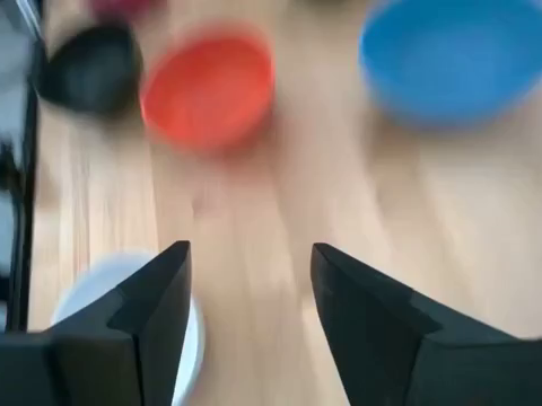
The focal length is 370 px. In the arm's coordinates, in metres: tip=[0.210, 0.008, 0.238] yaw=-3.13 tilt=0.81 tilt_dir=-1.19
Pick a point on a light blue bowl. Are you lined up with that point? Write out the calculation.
Light blue bowl: at (459, 55)
Spot straight below the gripper: (330, 317)
Offset right in the picture ≈ 0.146 m
Offset up in the picture ≈ 0.234 m
Picture right, in the arm's axes = (cos(yaw), sin(yaw)) = (cos(-3.13), sin(-3.13)) = (-1.000, -0.012)
Picture up, in the arm's axes = (-sin(yaw), cos(yaw)) = (0.012, -1.000)
Move = offset right × picture right + offset up × picture up = 0.146 × (-1.000, -0.012) + 0.234 × (0.012, -1.000) = (-0.143, -0.236) m
New position = tip + move = (0.210, 0.008) + (-0.143, -0.236) = (0.067, -0.228) m
Distance to move = √((-0.143)² + (-0.236)²) = 0.276 m
Lined up (within 0.02 m)? 0.276 ≥ 0.02, so no
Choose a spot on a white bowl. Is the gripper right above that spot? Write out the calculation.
White bowl: at (116, 266)
Spot straight below the gripper: (330, 317)
Offset right in the picture ≈ -0.209 m
Offset up in the picture ≈ 0.053 m
Picture right, in the arm's axes = (cos(yaw), sin(yaw)) = (cos(-3.13), sin(-3.13)) = (-1.000, -0.012)
Picture up, in the arm's axes = (-sin(yaw), cos(yaw)) = (0.012, -1.000)
Move = offset right × picture right + offset up × picture up = -0.209 × (-1.000, -0.012) + 0.053 × (0.012, -1.000) = (0.210, -0.050) m
New position = tip + move = (0.210, 0.008) + (0.210, -0.050) = (0.420, -0.042) m
Distance to move = √(0.210² + (-0.050)²) = 0.216 m
Lined up (within 0.02 m)? 0.216 ≥ 0.02, so no
